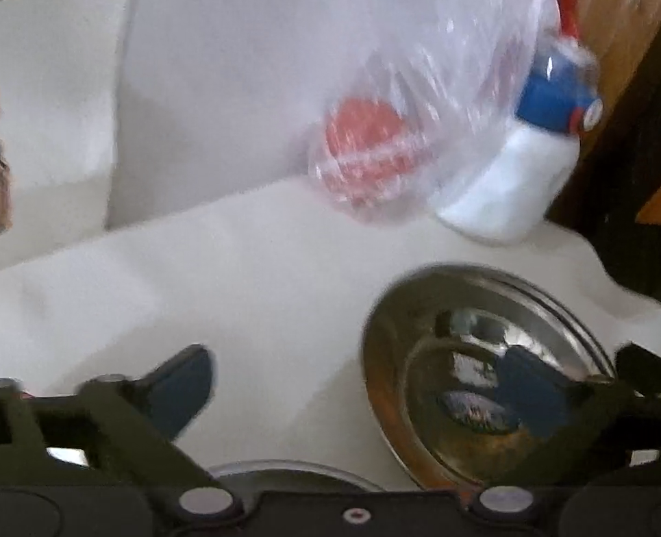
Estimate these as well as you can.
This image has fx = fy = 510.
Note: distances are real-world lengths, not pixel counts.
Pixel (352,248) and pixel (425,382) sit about 0.112 metres from each other.
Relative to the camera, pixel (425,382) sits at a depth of 0.261 metres.
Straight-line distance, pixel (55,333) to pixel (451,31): 0.268 metres.
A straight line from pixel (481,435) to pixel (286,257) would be 0.157 metres long.
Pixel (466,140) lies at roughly 0.304 metres from the camera.
